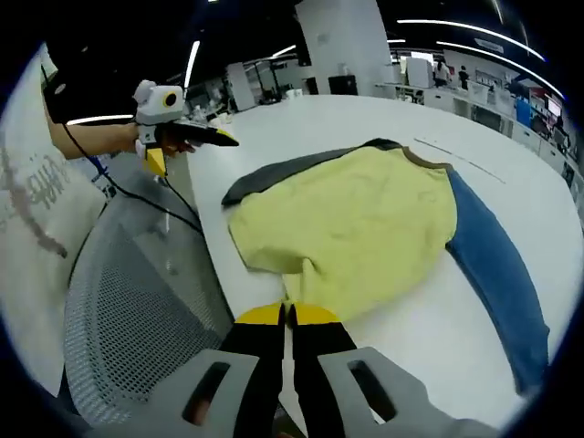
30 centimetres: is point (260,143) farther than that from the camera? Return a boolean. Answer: True
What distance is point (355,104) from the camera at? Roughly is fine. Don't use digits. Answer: Eighty-five centimetres
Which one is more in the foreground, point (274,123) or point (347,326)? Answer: Point (347,326)
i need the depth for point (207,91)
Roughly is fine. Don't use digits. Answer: Five hundred thirty centimetres
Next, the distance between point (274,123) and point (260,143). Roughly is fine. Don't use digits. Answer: Twenty-seven centimetres
